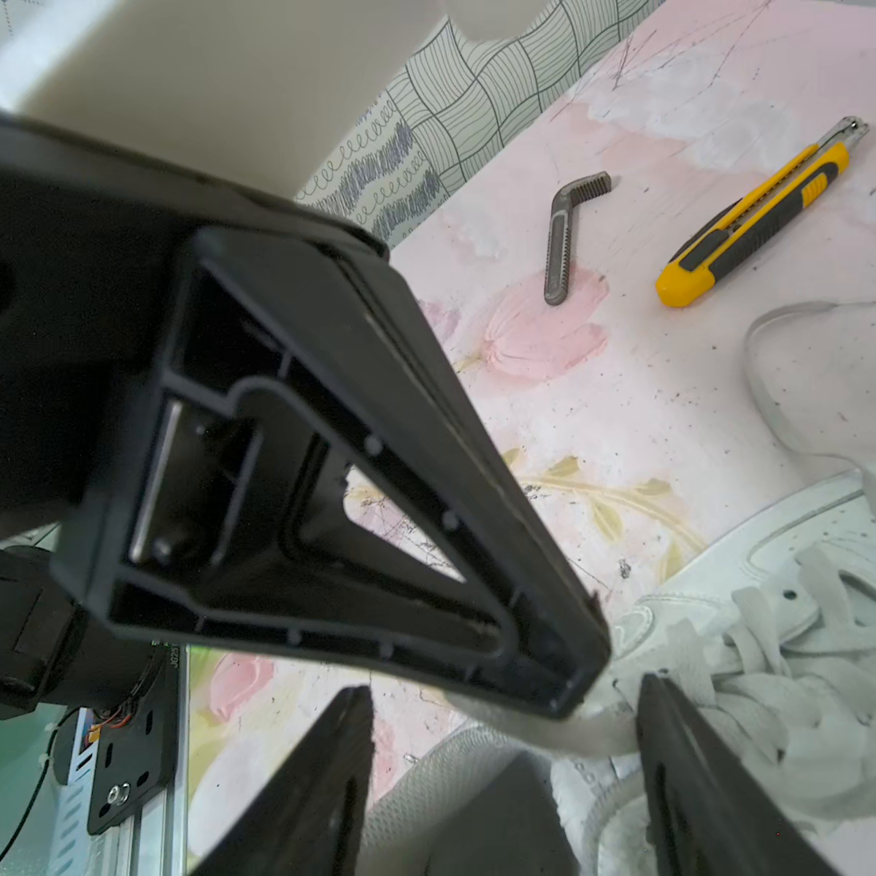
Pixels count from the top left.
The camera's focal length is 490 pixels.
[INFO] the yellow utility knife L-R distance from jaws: right 15.5 cm
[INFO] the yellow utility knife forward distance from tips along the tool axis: 26.7 cm
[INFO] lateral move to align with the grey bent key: right 4.9 cm
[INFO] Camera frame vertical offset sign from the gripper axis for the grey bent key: up
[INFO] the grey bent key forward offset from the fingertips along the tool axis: 35.3 cm
